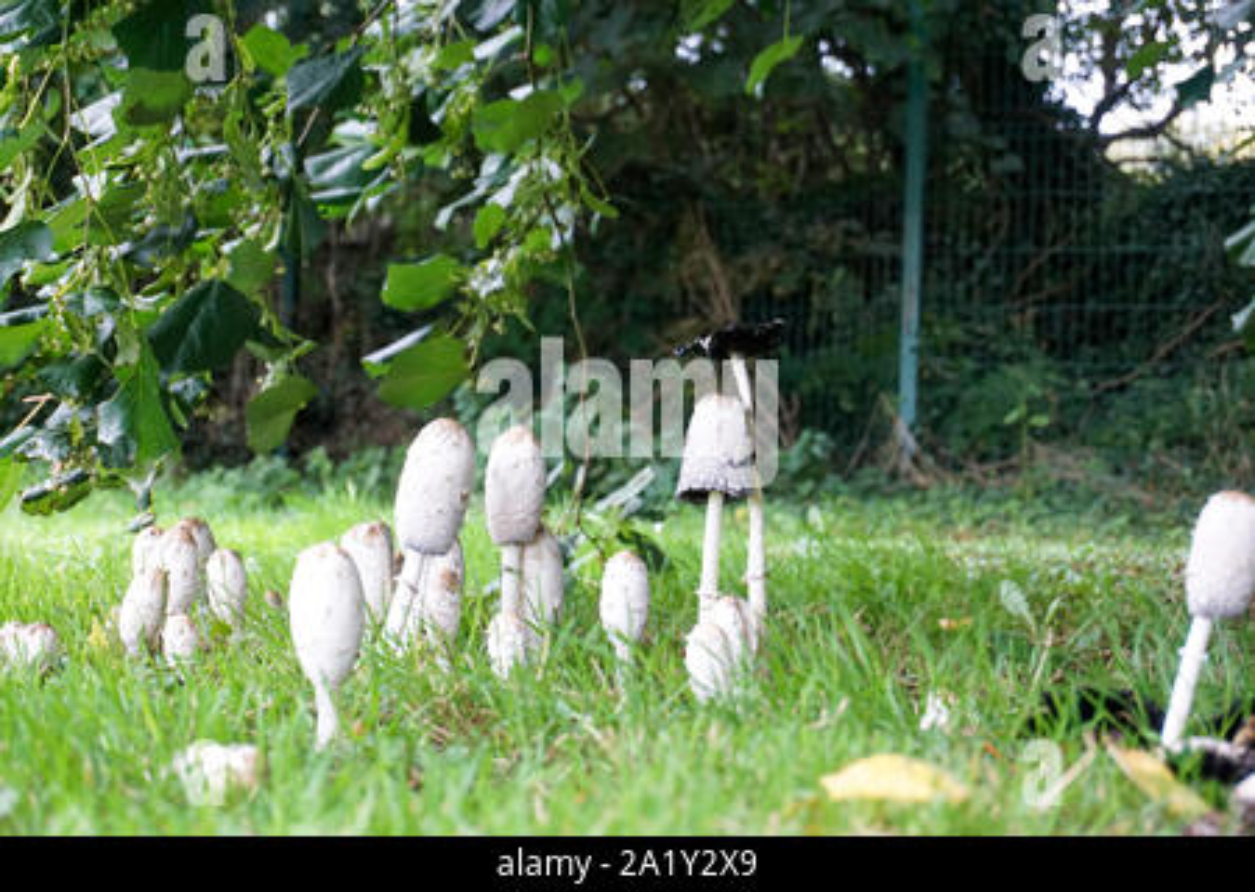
How wide is the white mushroom cap @ (327, 614) where the fingers would close on it?
1) 0.05 metres
2) 0.02 metres
3) 0.01 metres
Answer: 1)
I need the length of the tall mushroom @ (737, 358).
1) 0.38 metres
2) 0.23 metres
3) 0.65 metres
4) 1.10 metres
Answer: 2)
What is the depth value of the white mushroom cap @ (327, 614)?
1) 1.25 metres
2) 0.61 metres
Answer: 1)
In the real world which is larger: the white mushroom cap @ (327, 614) or the mushroom stem @ (754, 511)?
1) the mushroom stem
2) the white mushroom cap
Answer: 1)
